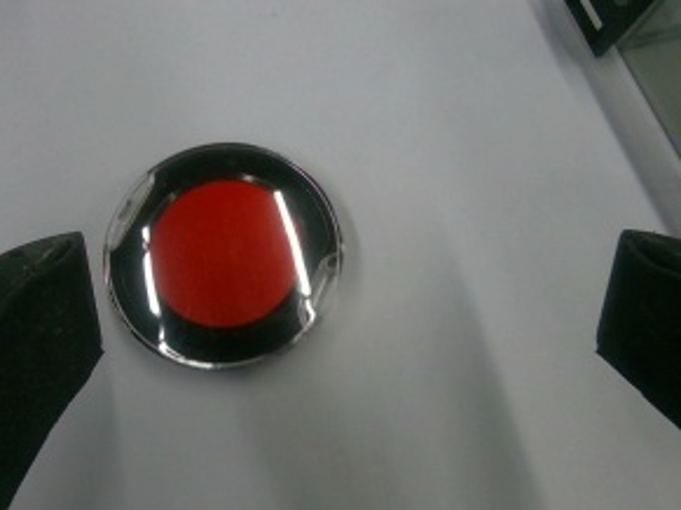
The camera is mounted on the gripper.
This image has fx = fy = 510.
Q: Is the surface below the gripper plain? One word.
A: Yes
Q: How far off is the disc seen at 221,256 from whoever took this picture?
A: about 129mm
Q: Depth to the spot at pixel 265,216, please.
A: about 133mm
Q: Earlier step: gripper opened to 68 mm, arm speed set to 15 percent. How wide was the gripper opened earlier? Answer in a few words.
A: 68 mm
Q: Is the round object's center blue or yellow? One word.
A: Red
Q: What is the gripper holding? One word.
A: Nothing
